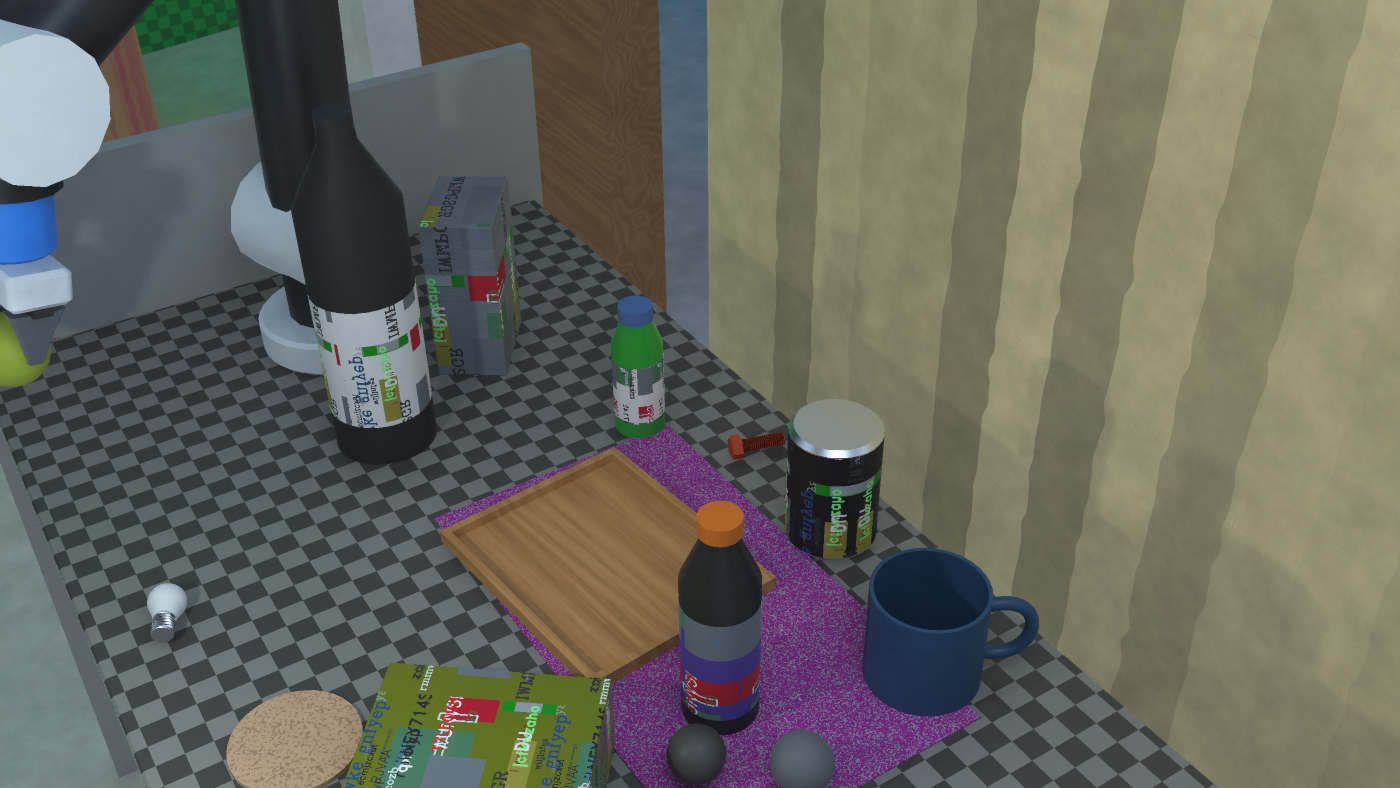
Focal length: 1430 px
Along the optical axis, what's the offset from the ball at x=802, y=760 to the can at x=833, y=478? [cm] Answer in JSON.
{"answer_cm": 15.7}
Estimate how far the can at x=833, y=478 lies from the bottle at x=363, y=296 in the physical scene. [cm] Answer in JSON.
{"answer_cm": 40.0}
When you look at this photo, can you tell me which of the two, the spot at pixel x=687, y=581 or the bolt at x=753, y=443, is positioned farther away from the camera that took it? Answer in JSON.
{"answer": "bolt at x=753, y=443"}
From the spot at pixel x=717, y=657, how far is the spot at pixel x=687, y=581? [cm] Answer in JSON.
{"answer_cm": 5.9}
Would you say the spot at pixel x=717, y=657 sits under 60 cm away from the camera? Answer in JSON.
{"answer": false}
What's the distance to the bottle at x=363, y=296 from the camera position? [cm] Answer in JSON.
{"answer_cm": 114.1}
Given the spot at pixel x=1398, y=483 and the spot at pixel x=737, y=441, return the one farther from the camera. Answer in JSON.
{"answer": "spot at pixel x=737, y=441"}
closest to cam between the spot at pixel x=30, y=553 and the spot at pixel x=713, y=99? Answer in JSON.
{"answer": "spot at pixel x=713, y=99"}
